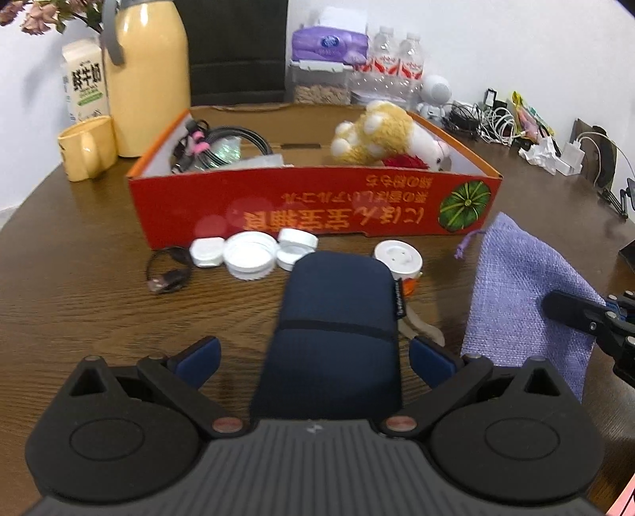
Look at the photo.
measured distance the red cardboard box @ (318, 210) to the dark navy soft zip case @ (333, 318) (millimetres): 101
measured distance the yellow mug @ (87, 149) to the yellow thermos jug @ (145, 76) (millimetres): 131
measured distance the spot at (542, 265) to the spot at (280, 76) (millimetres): 515
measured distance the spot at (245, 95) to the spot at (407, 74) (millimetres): 361
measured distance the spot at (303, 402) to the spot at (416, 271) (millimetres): 140
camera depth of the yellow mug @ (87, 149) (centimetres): 28.4
